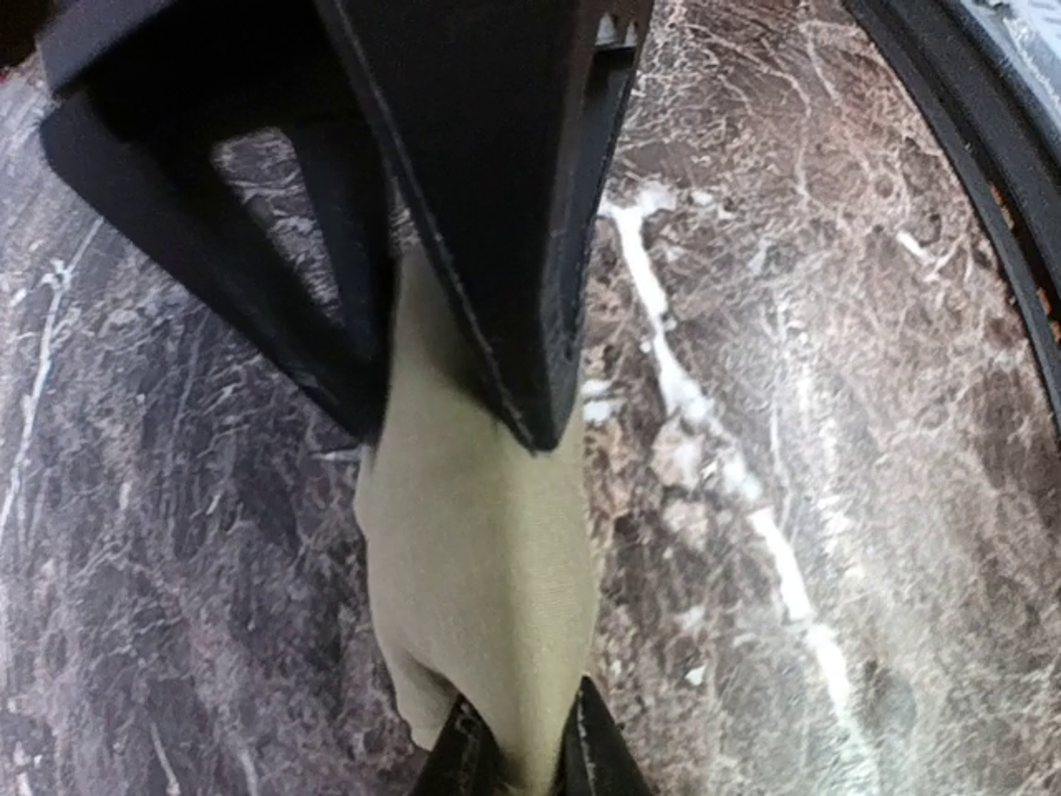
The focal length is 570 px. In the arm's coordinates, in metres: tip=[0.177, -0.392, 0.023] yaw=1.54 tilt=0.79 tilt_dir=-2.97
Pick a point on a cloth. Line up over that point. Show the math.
Cloth: pixel (473, 523)
Spot straight below the gripper: (530, 701)
Gap right in the image ≈ -0.003 m
Gap up in the image ≈ 0.031 m
Image right, in the arm's axes = (cos(yaw), sin(yaw)) = (cos(1.54), sin(1.54)) = (0.031, 1.000)
Image up, in the arm's axes = (-sin(yaw), cos(yaw)) = (-1.000, 0.031)
Move = gap right × image right + gap up × image up = -0.003 × (0.031, 1.000) + 0.031 × (-1.000, 0.031) = (-0.031, -0.002) m
New position = tip + move = (0.177, -0.392) + (-0.031, -0.002) = (0.146, -0.394) m
Distance to move = √((-0.031)² + (-0.002)²) = 0.031 m
Already lined up (within 0.02 m)? 0.031 ≥ 0.02, so no
